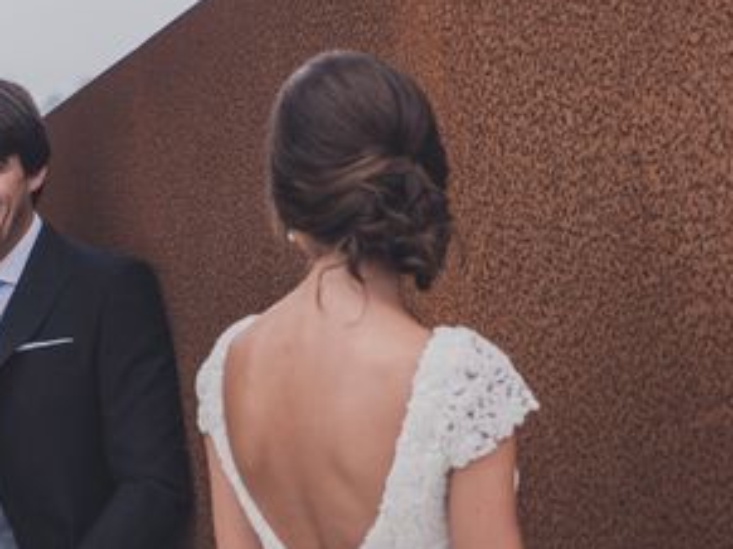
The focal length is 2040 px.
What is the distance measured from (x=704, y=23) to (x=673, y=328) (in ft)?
1.06

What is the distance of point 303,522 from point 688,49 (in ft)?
2.10

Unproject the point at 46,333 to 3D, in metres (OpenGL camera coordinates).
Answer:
(-0.51, -0.09, -3.25)

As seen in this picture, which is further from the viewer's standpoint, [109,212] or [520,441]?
[109,212]

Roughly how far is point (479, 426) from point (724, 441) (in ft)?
1.38

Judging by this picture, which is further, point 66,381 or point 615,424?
point 66,381

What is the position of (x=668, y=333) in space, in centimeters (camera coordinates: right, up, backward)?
(32, -6, -218)

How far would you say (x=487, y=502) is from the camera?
5.83 ft

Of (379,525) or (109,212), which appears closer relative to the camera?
(379,525)

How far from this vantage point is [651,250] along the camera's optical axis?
87.1 inches

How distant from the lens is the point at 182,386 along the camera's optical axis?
11.9 feet

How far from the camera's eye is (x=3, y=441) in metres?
3.17

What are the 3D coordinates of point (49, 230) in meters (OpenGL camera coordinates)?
(-0.53, 0.07, -3.39)

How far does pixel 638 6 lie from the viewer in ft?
7.26

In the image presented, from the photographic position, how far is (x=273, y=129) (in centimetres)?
187

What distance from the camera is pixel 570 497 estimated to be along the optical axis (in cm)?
243

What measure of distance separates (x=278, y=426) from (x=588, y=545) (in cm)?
63

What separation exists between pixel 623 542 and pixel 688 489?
0.58ft

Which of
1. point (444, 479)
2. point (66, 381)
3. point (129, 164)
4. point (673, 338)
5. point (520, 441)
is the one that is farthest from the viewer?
point (129, 164)

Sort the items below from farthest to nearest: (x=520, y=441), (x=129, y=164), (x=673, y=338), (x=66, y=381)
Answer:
(x=129, y=164) → (x=66, y=381) → (x=520, y=441) → (x=673, y=338)

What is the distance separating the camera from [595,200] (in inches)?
91.9

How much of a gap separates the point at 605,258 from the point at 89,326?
125cm

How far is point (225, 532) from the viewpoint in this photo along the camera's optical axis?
204 cm
